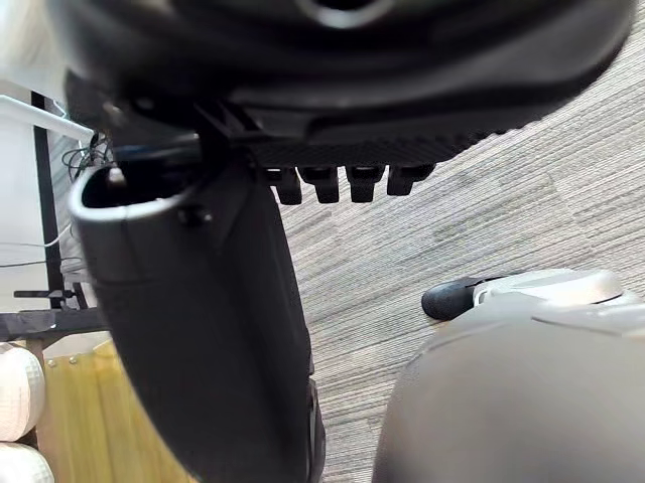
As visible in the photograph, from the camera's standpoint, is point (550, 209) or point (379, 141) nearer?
point (379, 141)

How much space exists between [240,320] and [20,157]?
167.3cm

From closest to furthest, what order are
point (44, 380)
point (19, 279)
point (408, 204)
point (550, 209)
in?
1. point (44, 380)
2. point (550, 209)
3. point (408, 204)
4. point (19, 279)

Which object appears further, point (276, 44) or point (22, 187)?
point (22, 187)

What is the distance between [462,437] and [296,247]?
2.057 ft

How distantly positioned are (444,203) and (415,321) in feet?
0.766

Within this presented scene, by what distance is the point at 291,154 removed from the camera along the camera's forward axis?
0.062 m

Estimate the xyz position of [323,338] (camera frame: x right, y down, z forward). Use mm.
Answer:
(-13, 200, 665)

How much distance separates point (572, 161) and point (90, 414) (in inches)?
29.91

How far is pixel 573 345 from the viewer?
13.0cm

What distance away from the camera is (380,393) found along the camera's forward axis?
600mm

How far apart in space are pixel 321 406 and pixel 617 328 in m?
0.610

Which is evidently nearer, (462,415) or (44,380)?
(462,415)

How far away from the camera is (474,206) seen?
56.1 cm

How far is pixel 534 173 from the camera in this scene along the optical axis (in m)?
0.526

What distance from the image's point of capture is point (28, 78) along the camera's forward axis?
0.717m

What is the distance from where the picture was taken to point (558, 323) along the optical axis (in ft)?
0.491

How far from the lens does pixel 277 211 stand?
2.94 inches

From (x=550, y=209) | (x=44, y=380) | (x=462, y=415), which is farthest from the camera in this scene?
(x=550, y=209)

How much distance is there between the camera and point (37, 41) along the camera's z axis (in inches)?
25.14

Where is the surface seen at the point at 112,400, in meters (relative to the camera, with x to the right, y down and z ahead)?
(-0.256, 0.182, 0.359)

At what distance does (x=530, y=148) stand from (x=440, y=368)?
0.577 m

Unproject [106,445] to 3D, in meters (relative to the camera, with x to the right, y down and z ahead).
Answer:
(-0.247, 0.220, 0.335)
